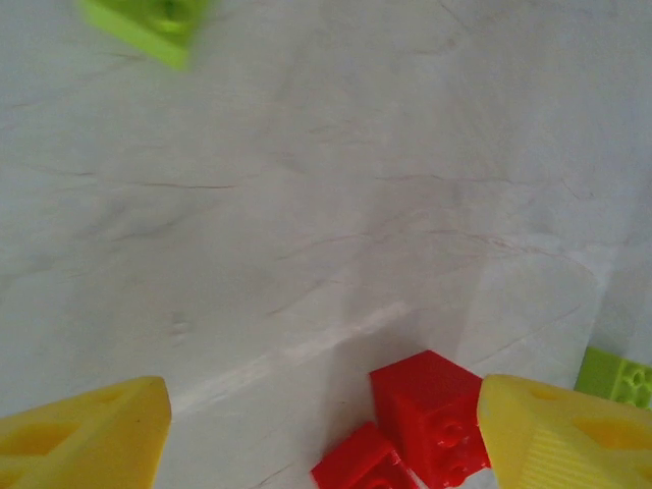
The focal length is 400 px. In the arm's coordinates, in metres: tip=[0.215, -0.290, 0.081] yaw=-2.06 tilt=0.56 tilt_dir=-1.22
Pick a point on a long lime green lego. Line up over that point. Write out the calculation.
Long lime green lego: pixel (159, 25)
Going straight down, the gripper lands at: (258, 331)
Offset right in the image ≈ -0.033 m
Offset up in the image ≈ 0.096 m
Image right, in the arm's axes = (cos(yaw), sin(yaw)) = (cos(-2.06), sin(-2.06)) = (-0.470, -0.883)
Image up, in the arm's axes = (-sin(yaw), cos(yaw)) = (0.883, -0.470)
Move = offset right × image right + offset up × image up = -0.033 × (-0.470, -0.883) + 0.096 × (0.883, -0.470) = (0.100, -0.016) m
New position = tip + move = (0.215, -0.290) + (0.100, -0.016) = (0.315, -0.306) m
Distance to move = √(0.100² + (-0.016)²) = 0.101 m
Already lined up (within 0.02 m)? 0.101 ≥ 0.02, so no
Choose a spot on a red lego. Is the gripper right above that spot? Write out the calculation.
Red lego: pixel (424, 394)
Going straight down, the gripper lands at: (258, 331)
Offset right in the image ≈ 0.056 m
Offset up in the image ≈ -0.024 m
Image right, in the arm's axes = (cos(yaw), sin(yaw)) = (cos(-2.06), sin(-2.06)) = (-0.470, -0.883)
Image up, in the arm's axes = (-sin(yaw), cos(yaw)) = (0.883, -0.470)
Move = offset right × image right + offset up × image up = 0.056 × (-0.470, -0.883) + (-0.024) × (0.883, -0.470) = (-0.048, -0.038) m
New position = tip + move = (0.215, -0.290) + (-0.048, -0.038) = (0.167, -0.328) m
Distance to move = √((-0.048)² + (-0.038)²) = 0.061 m
Lined up (within 0.02 m)? 0.061 ≥ 0.02, so no
